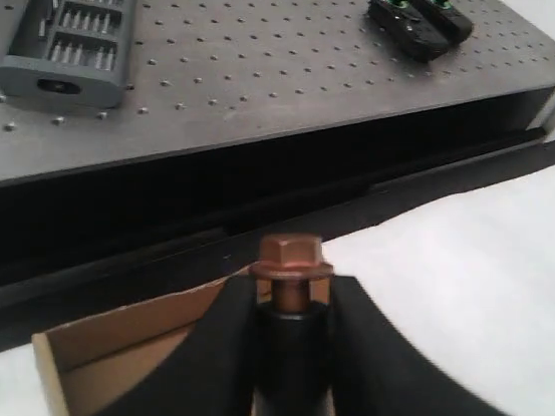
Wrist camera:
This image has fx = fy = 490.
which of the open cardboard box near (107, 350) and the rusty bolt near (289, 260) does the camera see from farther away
the open cardboard box
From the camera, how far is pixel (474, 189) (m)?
approximately 0.443 metres
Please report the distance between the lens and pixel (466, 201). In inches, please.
approximately 16.5 inches
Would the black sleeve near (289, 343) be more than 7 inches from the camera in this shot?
no
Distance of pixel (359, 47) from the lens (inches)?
approximately 16.8 inches
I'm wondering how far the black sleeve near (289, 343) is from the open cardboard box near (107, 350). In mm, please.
approximately 188 millimetres
